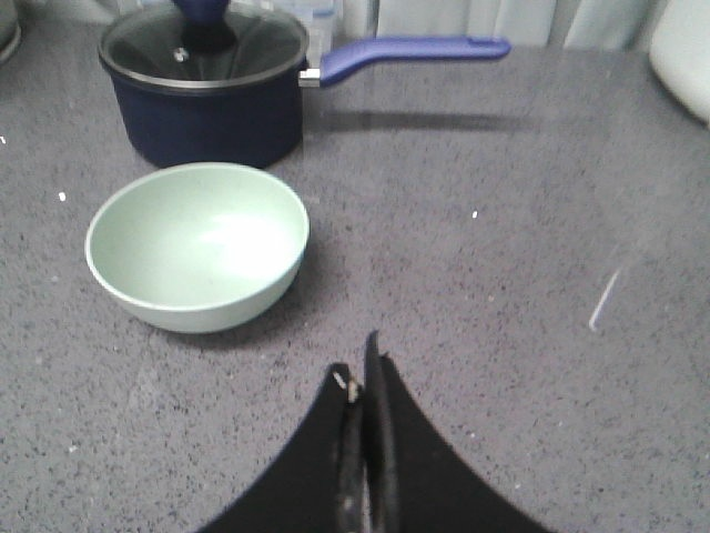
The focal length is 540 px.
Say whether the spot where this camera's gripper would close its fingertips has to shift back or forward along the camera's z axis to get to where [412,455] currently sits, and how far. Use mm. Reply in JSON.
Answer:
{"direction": "back", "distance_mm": 39}

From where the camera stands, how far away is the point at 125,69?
1.338 ft

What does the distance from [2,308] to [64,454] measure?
123mm

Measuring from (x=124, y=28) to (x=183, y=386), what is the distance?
12.09 inches

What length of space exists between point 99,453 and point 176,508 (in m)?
0.05

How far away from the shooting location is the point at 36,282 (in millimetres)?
372

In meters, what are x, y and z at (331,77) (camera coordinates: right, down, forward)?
(-0.023, -0.144, 0.441)

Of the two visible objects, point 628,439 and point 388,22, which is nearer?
point 628,439

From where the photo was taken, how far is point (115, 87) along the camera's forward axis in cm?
43.2

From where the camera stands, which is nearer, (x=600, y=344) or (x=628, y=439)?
(x=628, y=439)

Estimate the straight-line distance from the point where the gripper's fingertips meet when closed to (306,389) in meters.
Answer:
0.21

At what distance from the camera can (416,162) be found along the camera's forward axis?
1.575ft

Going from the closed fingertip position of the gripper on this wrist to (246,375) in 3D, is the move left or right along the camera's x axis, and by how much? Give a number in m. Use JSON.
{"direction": "left", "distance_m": 0.068}

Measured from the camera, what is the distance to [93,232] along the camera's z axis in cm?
32.9

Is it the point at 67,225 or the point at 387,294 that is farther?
the point at 67,225

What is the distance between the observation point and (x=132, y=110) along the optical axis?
17.28 inches

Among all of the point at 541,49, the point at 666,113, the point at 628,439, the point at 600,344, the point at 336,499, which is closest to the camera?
the point at 336,499

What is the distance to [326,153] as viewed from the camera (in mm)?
488

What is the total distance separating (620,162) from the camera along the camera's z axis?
0.49m

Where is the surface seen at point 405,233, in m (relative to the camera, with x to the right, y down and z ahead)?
(0.035, -0.016, 0.414)

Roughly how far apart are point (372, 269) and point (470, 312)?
7.6cm

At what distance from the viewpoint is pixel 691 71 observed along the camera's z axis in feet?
1.74

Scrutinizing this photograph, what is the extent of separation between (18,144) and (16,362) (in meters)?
0.24

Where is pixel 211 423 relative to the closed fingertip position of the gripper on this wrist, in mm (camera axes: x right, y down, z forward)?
(-83, 62, 185)

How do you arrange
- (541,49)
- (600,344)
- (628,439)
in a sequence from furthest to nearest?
(541,49)
(600,344)
(628,439)

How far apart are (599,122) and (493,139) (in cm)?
11.6

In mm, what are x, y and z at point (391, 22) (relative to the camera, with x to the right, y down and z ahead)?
(40, -289, 682)
